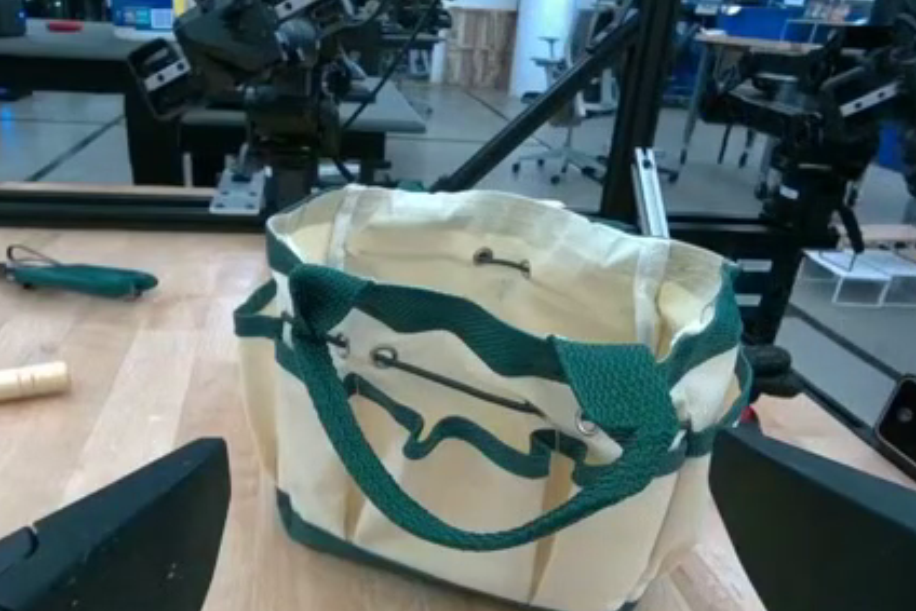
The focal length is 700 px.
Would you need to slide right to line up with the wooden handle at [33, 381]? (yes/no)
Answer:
no
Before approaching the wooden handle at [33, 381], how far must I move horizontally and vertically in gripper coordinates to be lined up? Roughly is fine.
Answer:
left: 9 in, then down: 4 in
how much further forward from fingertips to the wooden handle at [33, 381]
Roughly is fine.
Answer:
11 in
